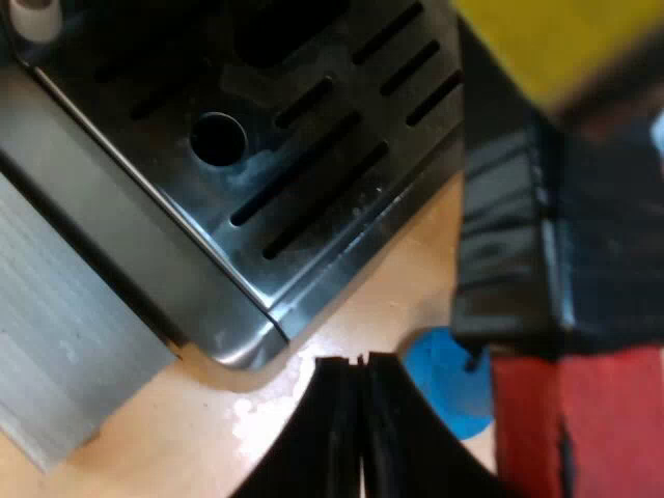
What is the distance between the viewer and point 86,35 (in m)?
0.207

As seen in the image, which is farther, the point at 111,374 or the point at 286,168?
the point at 286,168

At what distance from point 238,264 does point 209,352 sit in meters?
0.031

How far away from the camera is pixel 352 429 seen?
0.095m

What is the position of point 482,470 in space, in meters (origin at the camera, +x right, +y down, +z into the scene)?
(0.018, 0.025, 0.078)

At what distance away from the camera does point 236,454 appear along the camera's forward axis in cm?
25.7

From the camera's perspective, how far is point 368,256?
233 millimetres

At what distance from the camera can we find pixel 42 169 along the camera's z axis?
201mm

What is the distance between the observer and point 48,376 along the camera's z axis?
0.192 meters

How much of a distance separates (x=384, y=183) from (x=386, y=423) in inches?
6.19

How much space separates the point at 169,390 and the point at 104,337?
6.0 centimetres

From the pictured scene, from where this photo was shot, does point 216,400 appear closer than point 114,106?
No

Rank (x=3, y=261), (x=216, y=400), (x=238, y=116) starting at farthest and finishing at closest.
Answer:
1. (x=216, y=400)
2. (x=238, y=116)
3. (x=3, y=261)

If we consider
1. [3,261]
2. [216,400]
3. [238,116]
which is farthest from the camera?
[216,400]

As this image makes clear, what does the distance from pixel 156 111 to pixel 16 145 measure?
44 millimetres

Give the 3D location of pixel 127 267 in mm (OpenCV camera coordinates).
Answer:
(-69, 1, 205)

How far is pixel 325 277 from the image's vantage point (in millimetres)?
223

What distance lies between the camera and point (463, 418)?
27.5 centimetres

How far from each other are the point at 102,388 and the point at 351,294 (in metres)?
0.121

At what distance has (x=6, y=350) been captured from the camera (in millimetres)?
190

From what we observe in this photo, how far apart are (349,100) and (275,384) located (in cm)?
12.1

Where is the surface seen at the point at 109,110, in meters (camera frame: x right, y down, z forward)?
(-0.075, -0.050, 0.206)
